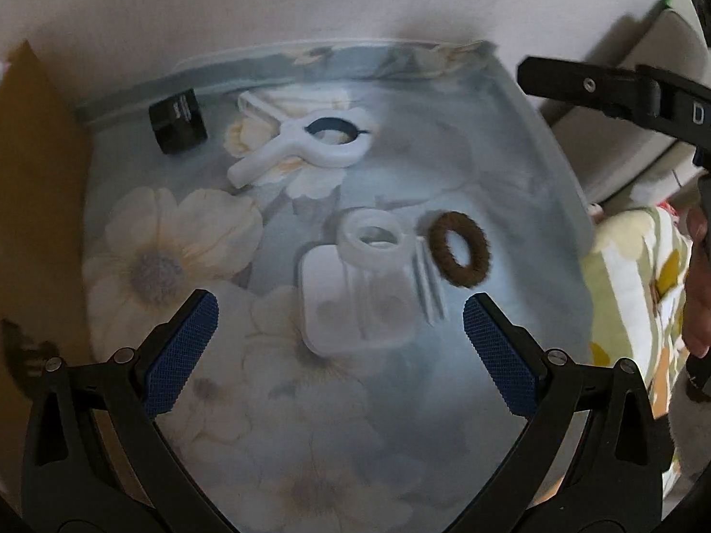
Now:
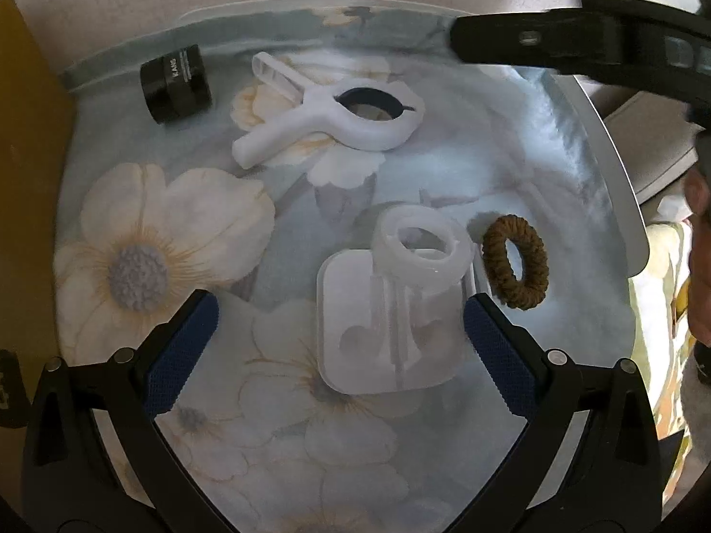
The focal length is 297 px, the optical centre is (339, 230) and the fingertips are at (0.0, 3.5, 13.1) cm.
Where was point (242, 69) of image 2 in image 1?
[230, 106]
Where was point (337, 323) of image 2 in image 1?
[315, 301]
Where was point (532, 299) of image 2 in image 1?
[474, 278]
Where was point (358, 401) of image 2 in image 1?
[336, 365]
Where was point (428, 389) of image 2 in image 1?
[391, 353]
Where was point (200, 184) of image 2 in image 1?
[204, 202]
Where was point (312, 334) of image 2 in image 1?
[296, 311]
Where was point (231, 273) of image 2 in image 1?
[232, 267]
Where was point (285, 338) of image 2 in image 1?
[275, 315]
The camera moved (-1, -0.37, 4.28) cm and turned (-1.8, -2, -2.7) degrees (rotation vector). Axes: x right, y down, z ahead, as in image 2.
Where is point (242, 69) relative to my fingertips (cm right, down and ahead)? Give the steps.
Same point in image 1: (230, 106)
Lens distortion: too large to triangulate
Depth by eye ≈ 16.6 cm
Right of the camera ≈ -6.3 cm
Down from the camera ≈ -10.6 cm
From the fingertips = (right, down, depth) - fingertips = (-6.3, -10.6, 16.6) - (0.0, 3.5, 13.1) = (-6.3, -14.1, 3.5) cm
Between the fingers? no
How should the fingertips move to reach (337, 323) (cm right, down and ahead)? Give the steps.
Same point in image 1: (315, 301)
Lens distortion: small
Corrected for the turn = (315, 301) rotated by (1.8, 2, 2.7) degrees = (322, 290)
Disparity in y = 290 - 323 = -33 px
Pixels from centre = 290 - 230 = 60 px
Depth = (focal length * move down - pixels from centre * move ahead) / disparity = (297 * (-0.37) - 60 * 4.28) / (-33) = (-109.89 - 256.8) / (-33) = -366.69 / (-33) = 11.1 cm
Right of the camera = (x - centre x) * depth / focal length = (337 - 339) * 11.1 / 297 = -0.1 cm
Down from the camera = (y - centre y) * depth / focal length = (323 - 230) * 11.1 / 297 = 3.5 cm
From the fingertips = (right, down, depth) - fingertips = (-0.1, 3.5, 11.1) - (0.0, 3.5, 13.1) = (-0.1, 0.0, -2.0) cm
Between the fingers? yes
